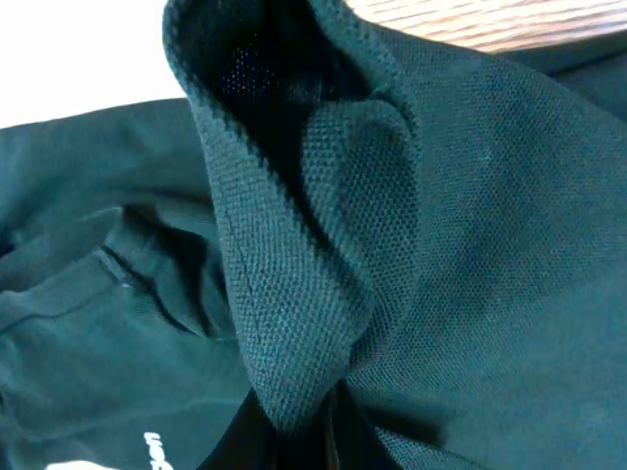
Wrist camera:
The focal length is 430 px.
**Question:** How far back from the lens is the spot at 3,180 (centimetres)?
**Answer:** It's roughly 18.3 cm from the lens.

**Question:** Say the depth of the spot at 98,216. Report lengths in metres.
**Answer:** Depth: 0.166 m.

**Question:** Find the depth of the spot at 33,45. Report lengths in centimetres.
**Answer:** Around 17.7 cm.

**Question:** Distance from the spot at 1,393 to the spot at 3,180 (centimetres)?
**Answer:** Looks like 11.8 cm.

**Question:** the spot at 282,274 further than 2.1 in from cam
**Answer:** yes

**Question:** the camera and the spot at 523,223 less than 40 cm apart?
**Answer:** yes

